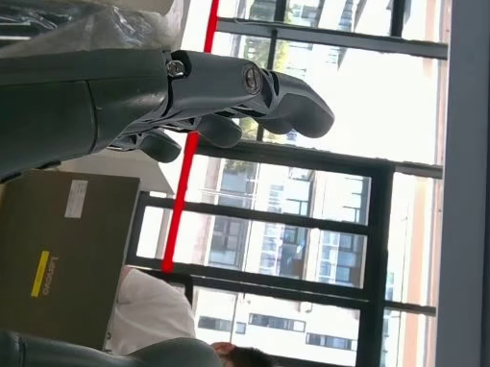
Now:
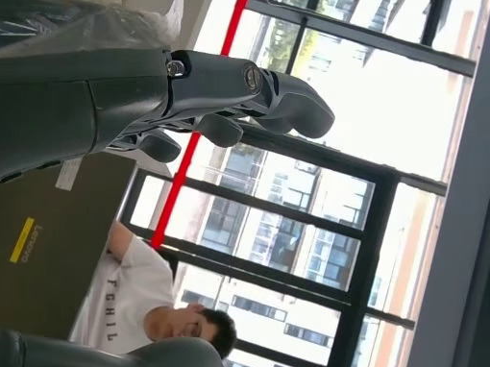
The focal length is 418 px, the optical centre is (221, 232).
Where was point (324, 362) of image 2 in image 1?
[351, 364]
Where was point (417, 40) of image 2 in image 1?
[386, 34]
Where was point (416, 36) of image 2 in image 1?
[384, 31]
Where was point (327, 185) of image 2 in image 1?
[323, 190]
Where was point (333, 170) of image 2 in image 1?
[328, 171]
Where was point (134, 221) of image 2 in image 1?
[140, 253]
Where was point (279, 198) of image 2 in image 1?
[278, 209]
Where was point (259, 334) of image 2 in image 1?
[281, 348]
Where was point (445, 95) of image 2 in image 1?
[423, 79]
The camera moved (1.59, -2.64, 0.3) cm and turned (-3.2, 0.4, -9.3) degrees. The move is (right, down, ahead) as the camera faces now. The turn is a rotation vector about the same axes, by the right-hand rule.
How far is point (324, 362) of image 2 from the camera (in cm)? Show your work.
Match in image 1: (351, 364)
Lens distortion: small
Without the rotation = (351, 364) rotated by (3.2, -0.4, 9.3) degrees = (325, 357)
Shift in y = 357 − 362 = -5 px, too small to triangulate
Depth by eye ≈ 280.5 cm
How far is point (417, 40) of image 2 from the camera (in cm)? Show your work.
Match in image 1: (386, 34)
Lens distortion: small
Without the rotation = (386, 34) rotated by (3.2, -0.4, 9.3) degrees = (419, 36)
Shift in y = 36 − 40 = -4 px, too small to triangulate
Depth by eye ≈ 281.7 cm
